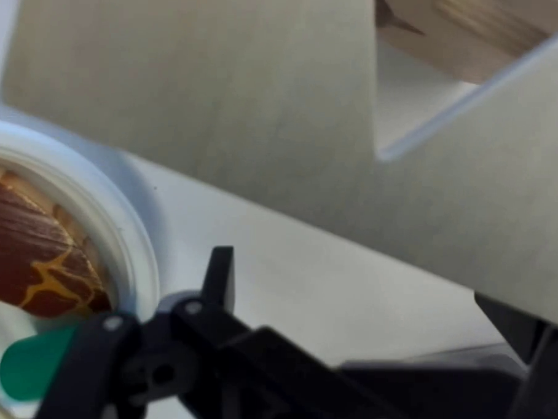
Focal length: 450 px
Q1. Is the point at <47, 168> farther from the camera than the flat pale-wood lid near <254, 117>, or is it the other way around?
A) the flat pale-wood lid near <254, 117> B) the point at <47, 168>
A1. B

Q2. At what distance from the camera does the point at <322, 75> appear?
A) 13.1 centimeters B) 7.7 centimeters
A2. B

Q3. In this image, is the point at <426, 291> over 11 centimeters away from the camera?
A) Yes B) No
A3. A

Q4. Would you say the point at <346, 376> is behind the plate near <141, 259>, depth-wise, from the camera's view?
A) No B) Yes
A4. A

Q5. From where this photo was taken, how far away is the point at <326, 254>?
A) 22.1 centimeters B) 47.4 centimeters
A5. A

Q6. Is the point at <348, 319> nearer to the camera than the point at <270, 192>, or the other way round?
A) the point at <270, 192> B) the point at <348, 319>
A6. A

